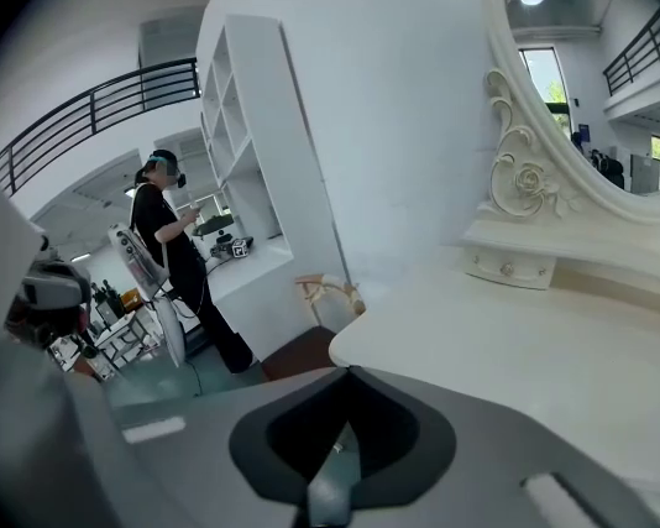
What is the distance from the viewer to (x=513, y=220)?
0.32 metres

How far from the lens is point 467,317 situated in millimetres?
265

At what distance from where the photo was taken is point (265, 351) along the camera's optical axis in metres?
0.80

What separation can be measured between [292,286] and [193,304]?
689 mm

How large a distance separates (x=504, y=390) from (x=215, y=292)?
3.025ft

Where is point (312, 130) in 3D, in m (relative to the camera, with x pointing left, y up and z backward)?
(0.092, 0.605, -0.767)

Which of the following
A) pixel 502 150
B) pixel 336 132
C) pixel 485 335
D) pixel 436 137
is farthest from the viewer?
pixel 336 132

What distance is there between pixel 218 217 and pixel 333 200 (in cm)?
148.5

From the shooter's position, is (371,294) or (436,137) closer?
(436,137)

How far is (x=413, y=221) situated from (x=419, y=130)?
0.29m

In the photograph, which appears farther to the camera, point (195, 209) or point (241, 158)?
point (195, 209)

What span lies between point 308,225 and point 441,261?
589mm

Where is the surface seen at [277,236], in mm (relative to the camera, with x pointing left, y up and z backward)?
(389, 203, -1379)

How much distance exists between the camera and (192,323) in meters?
1.65

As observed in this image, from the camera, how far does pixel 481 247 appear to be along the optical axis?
1.015 feet

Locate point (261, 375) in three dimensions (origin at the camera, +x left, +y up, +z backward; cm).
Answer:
(53.0, -81.3, -122.9)

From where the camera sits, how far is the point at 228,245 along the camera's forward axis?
1138mm

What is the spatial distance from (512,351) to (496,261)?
0.624 feet

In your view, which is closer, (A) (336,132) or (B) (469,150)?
(B) (469,150)

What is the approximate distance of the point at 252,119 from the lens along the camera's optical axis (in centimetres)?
63.0

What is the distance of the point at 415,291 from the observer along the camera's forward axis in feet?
1.22

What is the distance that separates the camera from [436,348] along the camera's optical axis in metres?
0.24

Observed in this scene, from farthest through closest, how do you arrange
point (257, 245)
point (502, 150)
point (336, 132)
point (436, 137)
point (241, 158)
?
point (257, 245) > point (241, 158) > point (336, 132) > point (436, 137) > point (502, 150)
